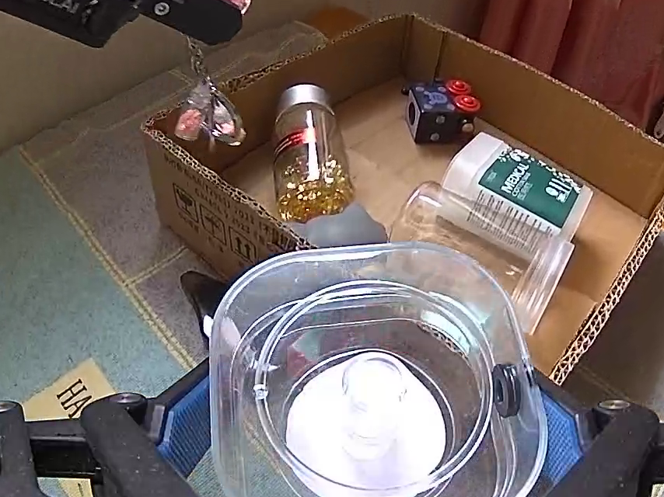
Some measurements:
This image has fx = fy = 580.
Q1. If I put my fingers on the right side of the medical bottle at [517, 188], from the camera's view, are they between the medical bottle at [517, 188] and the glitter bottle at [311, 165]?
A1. No.

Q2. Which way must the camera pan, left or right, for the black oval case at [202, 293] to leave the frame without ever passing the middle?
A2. Right.

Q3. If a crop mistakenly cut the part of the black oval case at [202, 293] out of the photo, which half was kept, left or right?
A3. Right.

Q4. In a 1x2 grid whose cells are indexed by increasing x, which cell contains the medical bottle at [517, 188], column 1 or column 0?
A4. Column 1.

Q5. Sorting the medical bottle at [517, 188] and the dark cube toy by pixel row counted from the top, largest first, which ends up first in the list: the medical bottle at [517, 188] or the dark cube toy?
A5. The medical bottle.

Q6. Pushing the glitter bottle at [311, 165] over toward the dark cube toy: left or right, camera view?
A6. Right.

